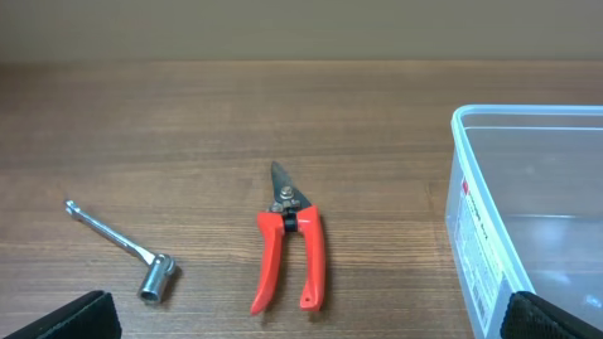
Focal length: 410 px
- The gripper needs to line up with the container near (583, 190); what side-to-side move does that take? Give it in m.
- right by 0.210 meters
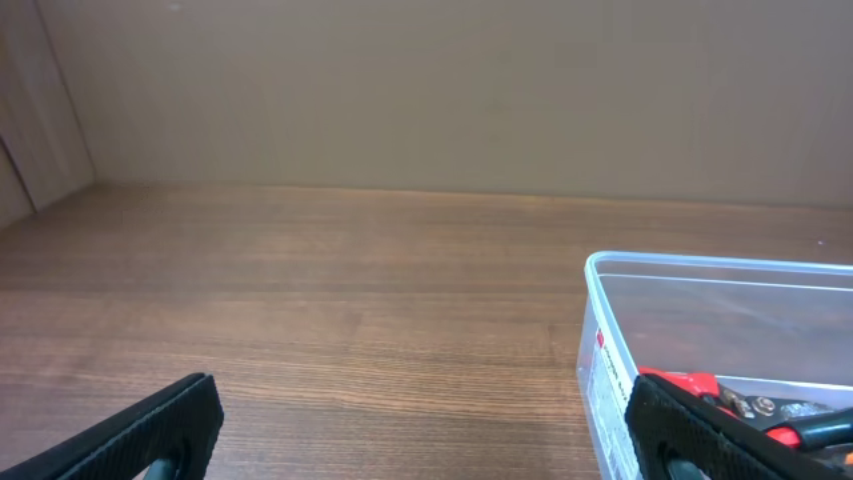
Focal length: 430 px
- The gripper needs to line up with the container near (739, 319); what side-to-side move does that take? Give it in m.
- right by 0.220 meters
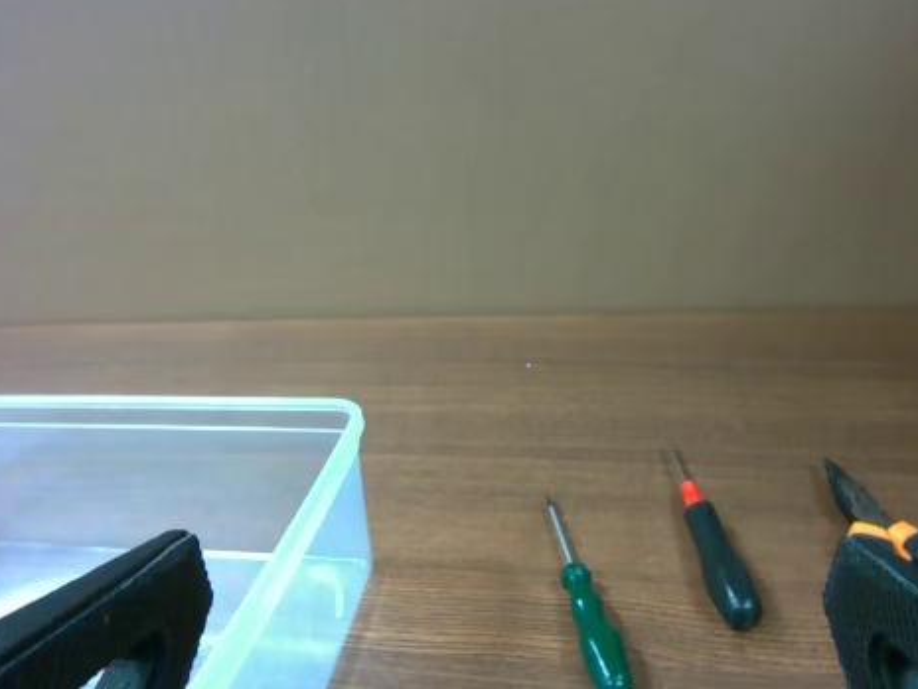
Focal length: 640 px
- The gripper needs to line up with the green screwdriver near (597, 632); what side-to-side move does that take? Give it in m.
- right by 0.034 meters
